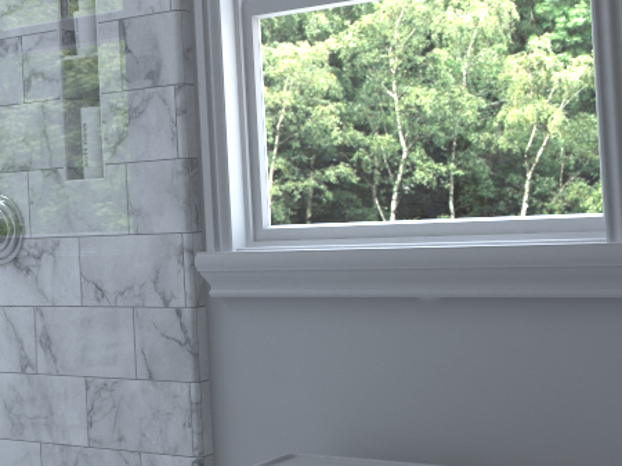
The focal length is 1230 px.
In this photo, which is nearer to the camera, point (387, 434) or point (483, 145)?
point (387, 434)

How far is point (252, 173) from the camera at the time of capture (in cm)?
267

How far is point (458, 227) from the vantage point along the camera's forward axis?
238cm

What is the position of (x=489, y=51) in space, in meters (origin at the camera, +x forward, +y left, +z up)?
(14.67, -2.17, 2.19)

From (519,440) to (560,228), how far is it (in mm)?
400

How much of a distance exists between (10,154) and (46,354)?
94cm

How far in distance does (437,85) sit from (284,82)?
1.92 meters

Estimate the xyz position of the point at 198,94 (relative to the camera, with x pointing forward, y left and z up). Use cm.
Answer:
(269, 25, 30)

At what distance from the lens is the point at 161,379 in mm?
5285

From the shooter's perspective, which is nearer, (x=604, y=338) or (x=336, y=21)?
(x=604, y=338)

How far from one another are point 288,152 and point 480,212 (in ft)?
8.13

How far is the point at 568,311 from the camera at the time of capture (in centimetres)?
221

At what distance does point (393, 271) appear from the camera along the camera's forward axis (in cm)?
238

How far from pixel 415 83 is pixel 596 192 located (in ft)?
8.39

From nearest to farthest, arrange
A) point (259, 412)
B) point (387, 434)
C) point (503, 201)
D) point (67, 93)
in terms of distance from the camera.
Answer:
point (387, 434) < point (259, 412) < point (67, 93) < point (503, 201)

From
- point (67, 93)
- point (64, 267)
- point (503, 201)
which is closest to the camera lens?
point (64, 267)

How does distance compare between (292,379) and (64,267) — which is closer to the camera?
(292,379)

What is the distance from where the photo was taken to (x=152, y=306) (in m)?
5.39

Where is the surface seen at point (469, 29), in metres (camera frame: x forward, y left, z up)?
(14.76, -1.93, 2.48)

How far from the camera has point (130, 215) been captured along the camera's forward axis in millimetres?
5511

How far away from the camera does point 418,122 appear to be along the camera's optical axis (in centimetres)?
1478

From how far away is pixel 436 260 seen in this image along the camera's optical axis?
90.9 inches

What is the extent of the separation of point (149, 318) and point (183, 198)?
275 centimetres
